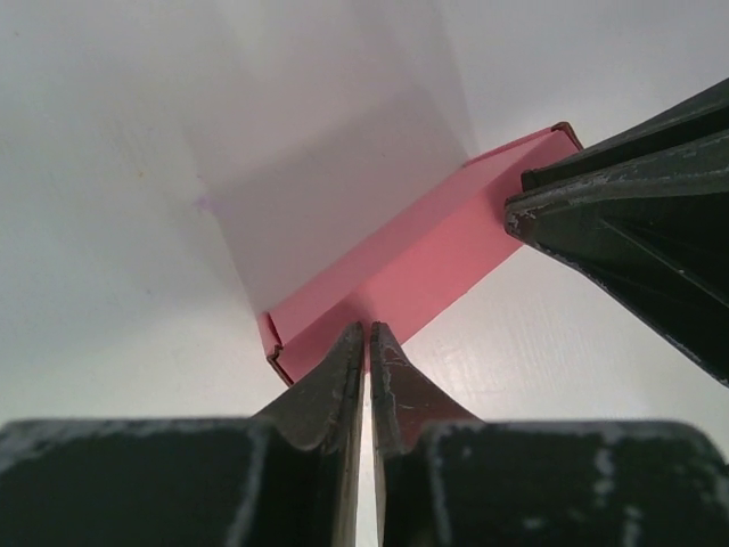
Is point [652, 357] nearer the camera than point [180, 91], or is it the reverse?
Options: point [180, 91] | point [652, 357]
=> point [180, 91]
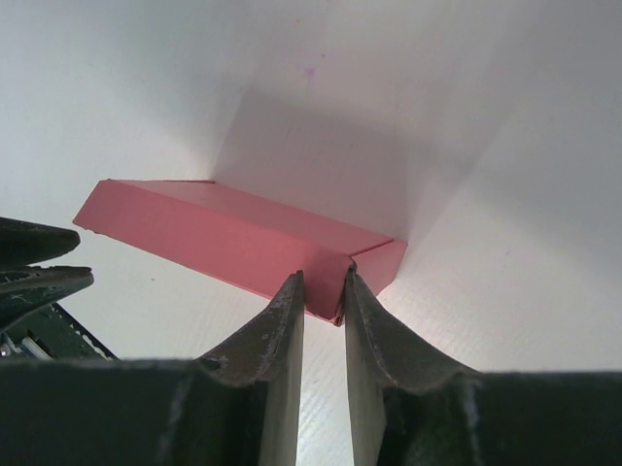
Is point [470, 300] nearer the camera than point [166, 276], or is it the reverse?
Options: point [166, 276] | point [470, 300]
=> point [470, 300]
